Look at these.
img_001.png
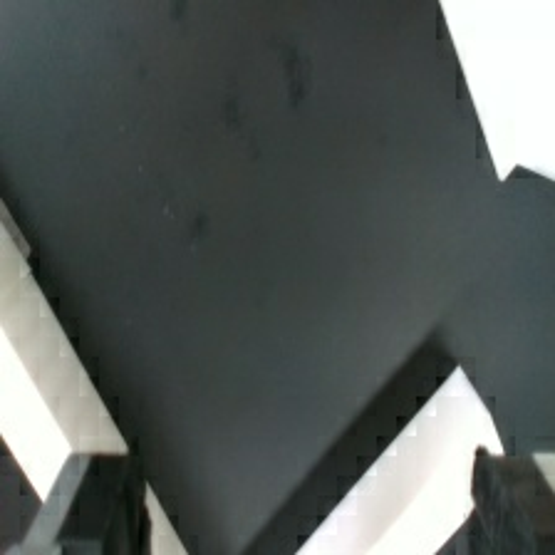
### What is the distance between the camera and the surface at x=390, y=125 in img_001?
18.4 centimetres.

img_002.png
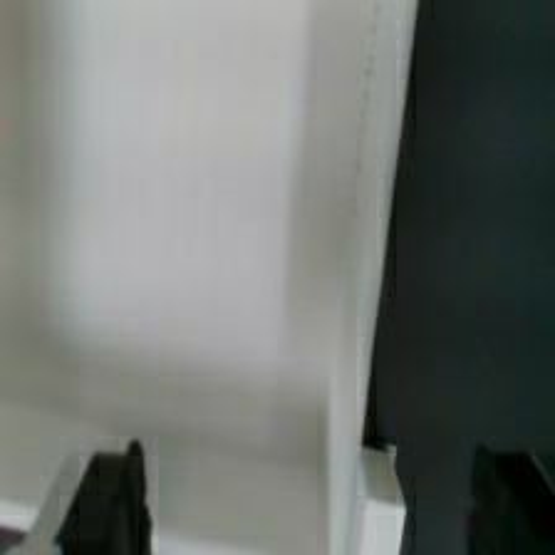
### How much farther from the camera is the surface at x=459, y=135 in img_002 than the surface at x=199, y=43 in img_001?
2.8 centimetres.

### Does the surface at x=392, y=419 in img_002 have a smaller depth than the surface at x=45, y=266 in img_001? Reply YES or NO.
NO.

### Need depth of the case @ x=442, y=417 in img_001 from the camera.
19.7 centimetres.

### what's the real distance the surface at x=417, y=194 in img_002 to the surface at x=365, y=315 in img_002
4.6 centimetres.

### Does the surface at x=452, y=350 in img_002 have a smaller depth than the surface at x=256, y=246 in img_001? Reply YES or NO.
NO.

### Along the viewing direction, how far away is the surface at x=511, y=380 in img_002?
22.4 centimetres.

